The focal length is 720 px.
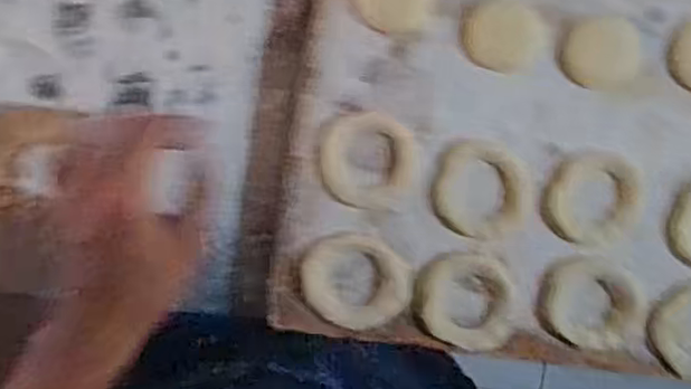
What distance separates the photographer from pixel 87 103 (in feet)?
1.726

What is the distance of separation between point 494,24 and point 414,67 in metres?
0.063

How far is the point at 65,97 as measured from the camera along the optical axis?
527 mm

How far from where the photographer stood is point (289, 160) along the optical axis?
1.632 feet

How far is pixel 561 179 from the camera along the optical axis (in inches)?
19.40

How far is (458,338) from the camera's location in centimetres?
49.8

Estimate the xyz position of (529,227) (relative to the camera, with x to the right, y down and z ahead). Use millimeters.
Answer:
(130, 23, 496)

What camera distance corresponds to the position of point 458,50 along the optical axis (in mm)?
488

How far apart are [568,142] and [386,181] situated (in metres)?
0.131

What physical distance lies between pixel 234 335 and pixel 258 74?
0.192 metres

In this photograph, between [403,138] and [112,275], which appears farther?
[403,138]

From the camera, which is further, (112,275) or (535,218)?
(535,218)

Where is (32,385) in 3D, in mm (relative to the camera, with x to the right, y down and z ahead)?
(-173, 106, 412)

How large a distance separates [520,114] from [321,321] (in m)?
0.200

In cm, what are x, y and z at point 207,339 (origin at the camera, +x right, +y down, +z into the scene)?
(-9.7, 10.3, 51.7)

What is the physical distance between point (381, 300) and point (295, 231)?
0.076 m

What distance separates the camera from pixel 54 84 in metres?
0.526

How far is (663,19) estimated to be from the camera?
0.485m

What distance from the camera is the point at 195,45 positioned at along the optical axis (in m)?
0.531

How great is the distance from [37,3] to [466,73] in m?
0.305

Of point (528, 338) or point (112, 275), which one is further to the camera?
point (528, 338)
